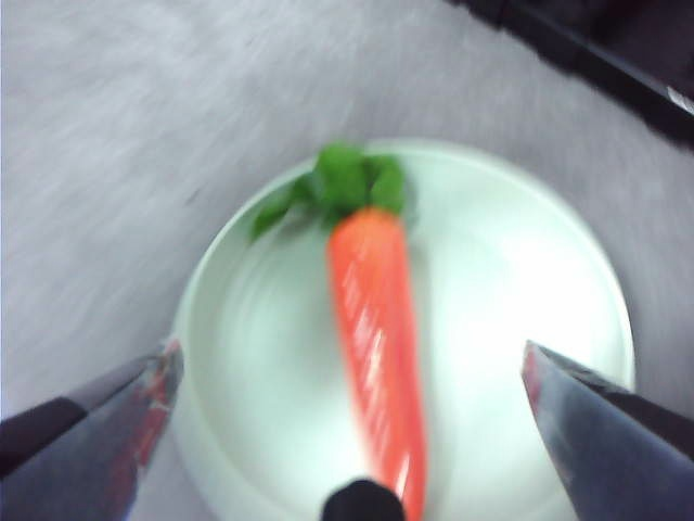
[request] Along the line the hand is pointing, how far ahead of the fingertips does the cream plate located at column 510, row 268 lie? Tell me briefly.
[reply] 11.0 cm along the approach axis.
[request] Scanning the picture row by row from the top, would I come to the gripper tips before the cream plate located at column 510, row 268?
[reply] No.
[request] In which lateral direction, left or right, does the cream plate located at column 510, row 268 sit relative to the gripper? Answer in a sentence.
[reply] For the cream plate located at column 510, row 268, it's right.
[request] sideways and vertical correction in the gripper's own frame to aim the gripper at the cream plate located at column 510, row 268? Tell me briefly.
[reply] Go 7.7 cm to the right and 2.0 cm down.
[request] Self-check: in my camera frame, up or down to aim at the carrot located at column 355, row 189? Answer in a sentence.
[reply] Go up to aim at the carrot located at column 355, row 189.
